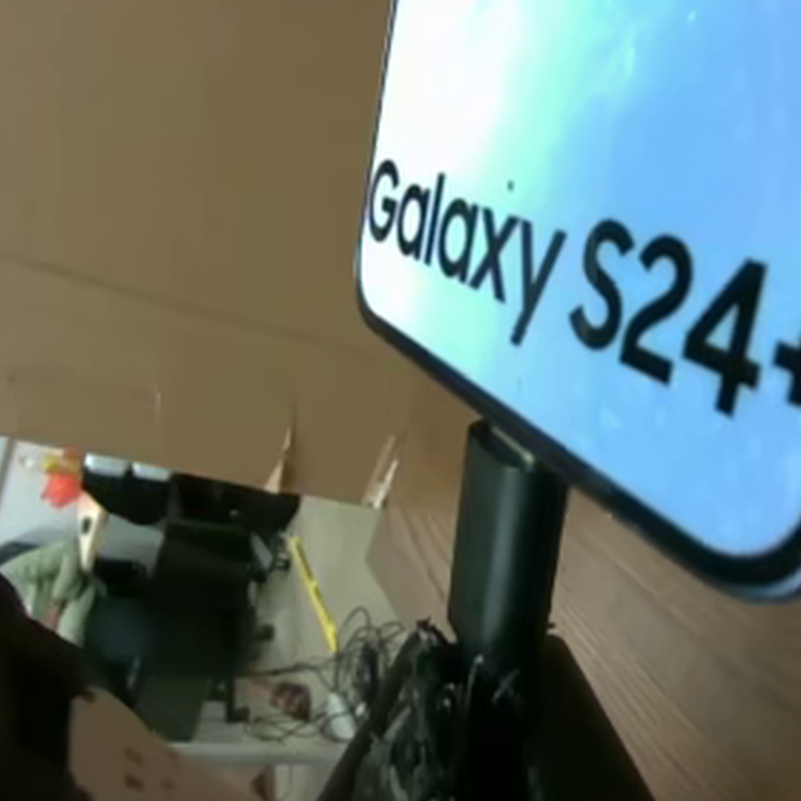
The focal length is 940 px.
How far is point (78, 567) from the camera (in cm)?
321.4
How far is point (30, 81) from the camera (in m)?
0.704
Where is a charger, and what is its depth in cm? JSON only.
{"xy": [506, 532], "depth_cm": 8.2}
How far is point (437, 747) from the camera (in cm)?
6.7
